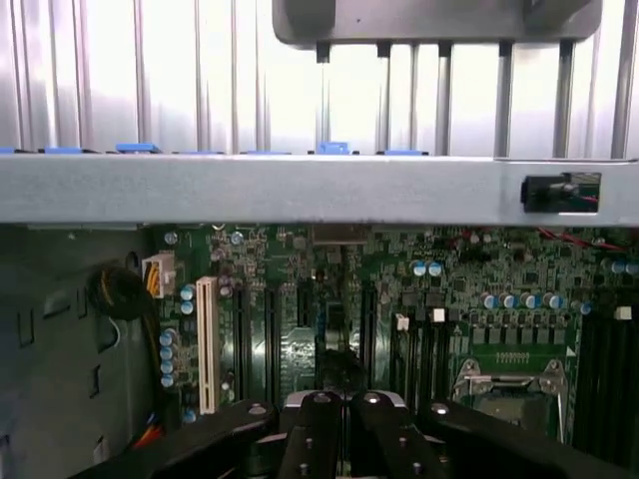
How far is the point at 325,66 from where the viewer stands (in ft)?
0.832

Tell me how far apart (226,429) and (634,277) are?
10.72 inches

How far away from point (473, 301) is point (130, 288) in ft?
0.668

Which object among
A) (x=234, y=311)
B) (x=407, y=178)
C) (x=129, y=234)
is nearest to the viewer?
(x=407, y=178)

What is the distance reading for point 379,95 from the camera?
0.256 metres

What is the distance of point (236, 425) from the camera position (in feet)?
0.306

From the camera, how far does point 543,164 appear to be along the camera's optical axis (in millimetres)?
96

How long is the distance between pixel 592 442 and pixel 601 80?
24.0cm

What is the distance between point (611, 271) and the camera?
0.248m

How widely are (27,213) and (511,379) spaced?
0.269 metres

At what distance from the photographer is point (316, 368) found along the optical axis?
255 millimetres

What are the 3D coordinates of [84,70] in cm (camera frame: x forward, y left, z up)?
(25.4, 15.3, 11.4)

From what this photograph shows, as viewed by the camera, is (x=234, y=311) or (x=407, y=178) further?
(x=234, y=311)

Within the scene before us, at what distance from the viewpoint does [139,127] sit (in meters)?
0.257

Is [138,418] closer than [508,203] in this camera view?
No

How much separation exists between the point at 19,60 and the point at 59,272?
17.8 cm

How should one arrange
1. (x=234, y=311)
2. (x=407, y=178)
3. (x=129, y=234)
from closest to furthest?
(x=407, y=178) → (x=129, y=234) → (x=234, y=311)

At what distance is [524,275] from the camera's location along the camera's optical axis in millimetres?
249

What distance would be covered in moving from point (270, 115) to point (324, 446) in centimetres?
21.7

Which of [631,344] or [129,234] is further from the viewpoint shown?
[631,344]

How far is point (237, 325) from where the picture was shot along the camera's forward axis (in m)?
0.250

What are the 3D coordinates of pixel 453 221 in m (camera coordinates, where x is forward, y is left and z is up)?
(0.096, -0.033, 0.006)

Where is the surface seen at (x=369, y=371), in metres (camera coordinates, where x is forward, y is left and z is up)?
(0.253, -0.033, -0.082)
